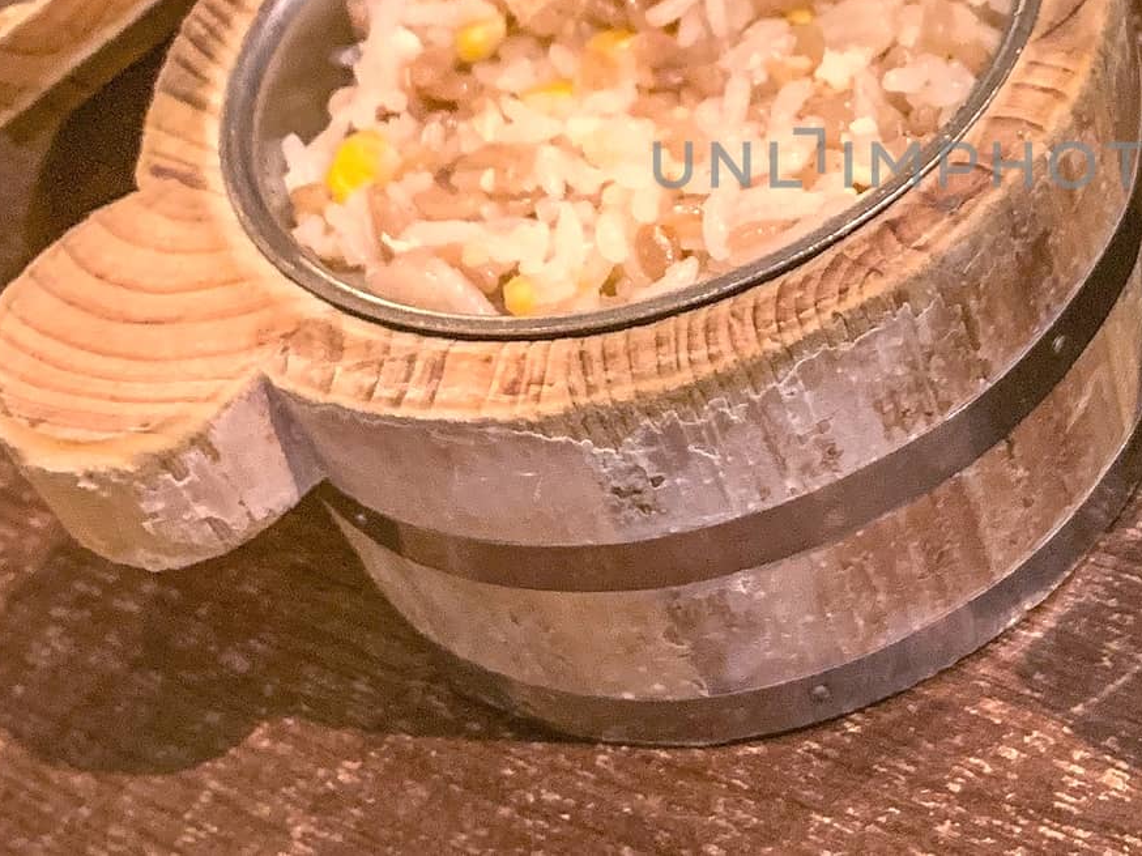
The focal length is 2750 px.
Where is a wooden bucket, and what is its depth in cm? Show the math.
Location: (714, 416)
Opposite edges: (119, 558), (1140, 106)
Size in pixels = √((1140 − 119)² + (558 − 106)²) = 1117 px
True size ≈ 13.2 cm
Distance from the camera = focal length × true size / size in pixels = 2750 × 13.2 / 1117 = 32.5 cm
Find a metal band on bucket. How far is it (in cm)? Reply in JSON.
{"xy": [822, 503], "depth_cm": 32.1}
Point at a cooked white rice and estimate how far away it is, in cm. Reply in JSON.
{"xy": [652, 60], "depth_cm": 35.6}
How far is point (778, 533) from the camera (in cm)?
32.2
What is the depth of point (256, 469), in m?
0.319
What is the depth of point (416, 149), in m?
0.354
